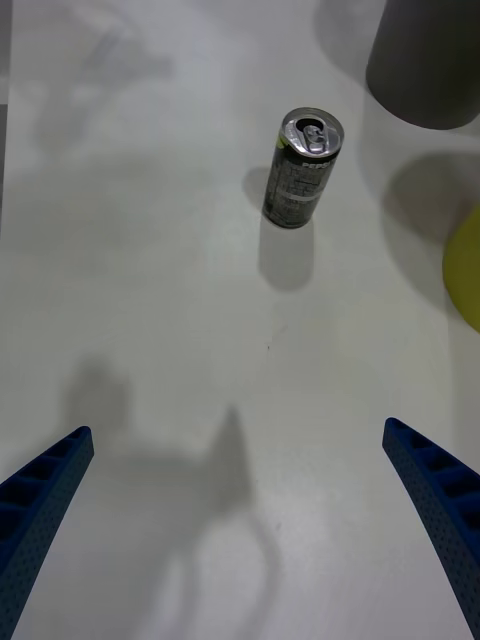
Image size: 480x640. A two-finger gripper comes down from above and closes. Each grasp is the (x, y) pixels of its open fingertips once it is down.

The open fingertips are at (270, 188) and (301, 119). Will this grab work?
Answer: Yes

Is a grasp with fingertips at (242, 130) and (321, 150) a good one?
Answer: No

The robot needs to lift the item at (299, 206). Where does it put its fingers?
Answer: [[263, 143], [343, 172]]

